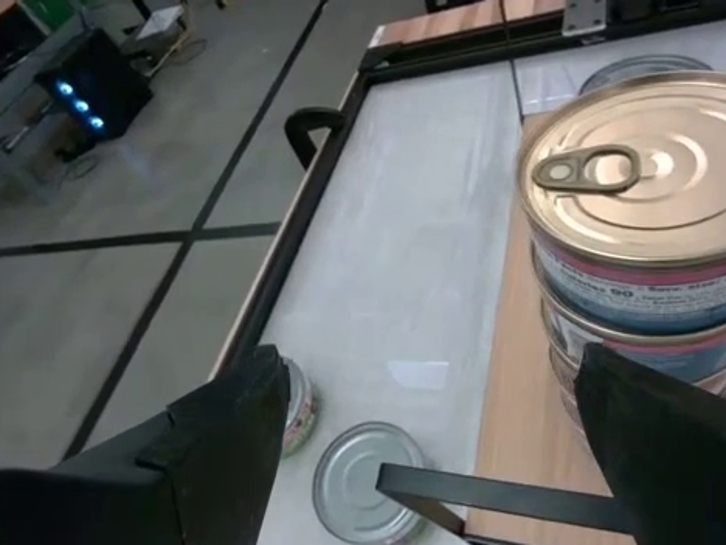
Tell me the name of whichever is farther from the gripper's fingertips, the silver-lidded tin at pixel <303, 406> or the silver lid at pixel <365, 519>.
silver-lidded tin
Taking the top tin at pixel <675, 165> as the reference point, is the silver lid to the right or to the left in the picture?
left
To be at the silver-lidded tin at pixel <303, 406>, must the top tin at pixel <675, 165> go farther from the camera or closer to it?
farther
Relative to the photo, should the silver lid be pushed down or up so it arrives at the top tin at pixel <675, 165>?
up
